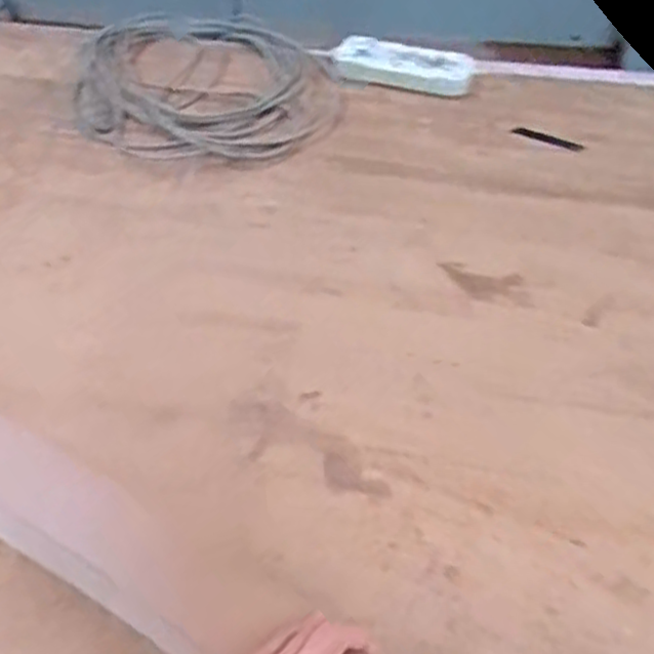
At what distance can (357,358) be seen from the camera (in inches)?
29.44

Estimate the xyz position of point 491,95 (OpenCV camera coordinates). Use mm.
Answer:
(238, -335, 1072)

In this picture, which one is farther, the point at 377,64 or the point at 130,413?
the point at 377,64

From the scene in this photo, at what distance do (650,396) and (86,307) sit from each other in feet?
1.974

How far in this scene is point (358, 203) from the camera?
0.920m

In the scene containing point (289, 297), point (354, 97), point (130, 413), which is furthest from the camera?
point (354, 97)

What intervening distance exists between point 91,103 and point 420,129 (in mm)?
458

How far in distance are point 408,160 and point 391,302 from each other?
0.260 m

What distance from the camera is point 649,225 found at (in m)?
0.887

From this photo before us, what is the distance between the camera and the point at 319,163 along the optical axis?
3.215 feet

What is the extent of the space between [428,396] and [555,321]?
0.584ft

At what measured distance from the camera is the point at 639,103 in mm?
1043

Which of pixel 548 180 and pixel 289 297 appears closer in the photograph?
pixel 289 297

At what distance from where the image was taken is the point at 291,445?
0.686 meters

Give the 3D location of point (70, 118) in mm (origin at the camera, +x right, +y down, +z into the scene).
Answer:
(-353, -287, 1016)

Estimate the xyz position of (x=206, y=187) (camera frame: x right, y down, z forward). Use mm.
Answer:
(-156, -182, 959)

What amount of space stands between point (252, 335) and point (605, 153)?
1.785ft

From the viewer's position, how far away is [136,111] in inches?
40.58

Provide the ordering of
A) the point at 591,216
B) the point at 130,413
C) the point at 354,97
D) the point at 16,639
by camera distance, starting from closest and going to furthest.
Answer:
the point at 16,639, the point at 130,413, the point at 591,216, the point at 354,97

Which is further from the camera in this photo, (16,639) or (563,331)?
(563,331)

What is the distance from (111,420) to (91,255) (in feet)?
0.866

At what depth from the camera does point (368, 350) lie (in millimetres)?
753

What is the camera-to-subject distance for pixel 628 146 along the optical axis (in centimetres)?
98.0
